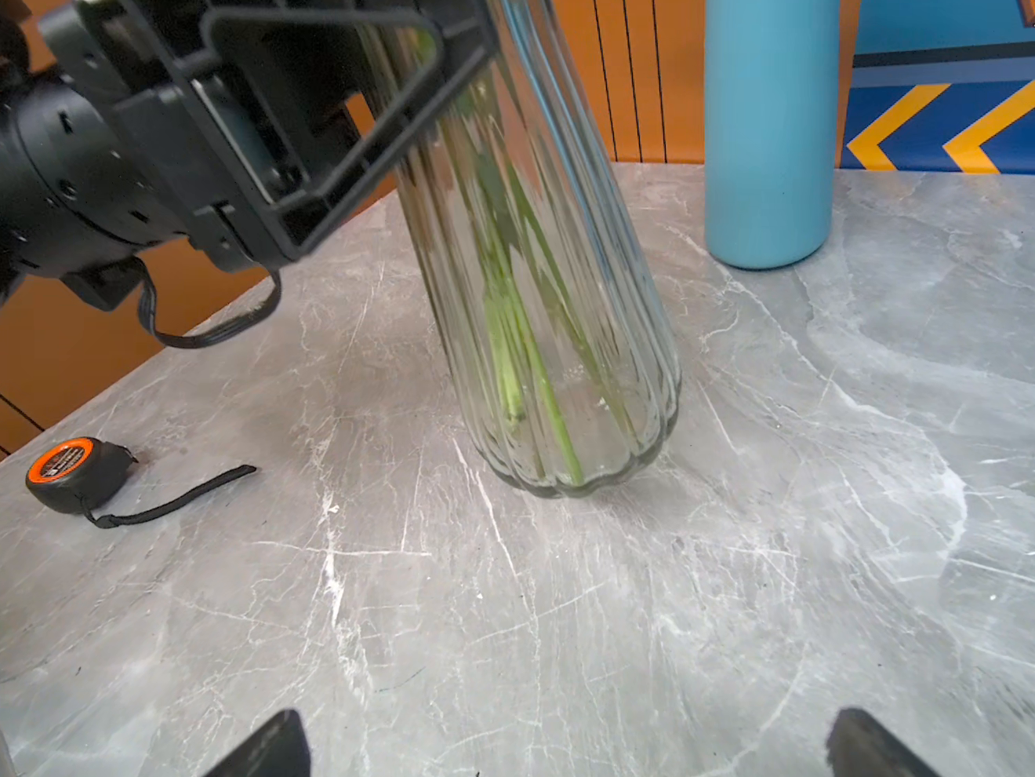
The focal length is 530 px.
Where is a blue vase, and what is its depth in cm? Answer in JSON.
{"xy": [771, 19], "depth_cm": 32.0}
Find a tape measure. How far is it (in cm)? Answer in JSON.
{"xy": [76, 476], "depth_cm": 40.5}
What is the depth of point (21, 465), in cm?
49.9
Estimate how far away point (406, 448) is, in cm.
38.6
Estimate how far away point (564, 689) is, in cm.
24.8
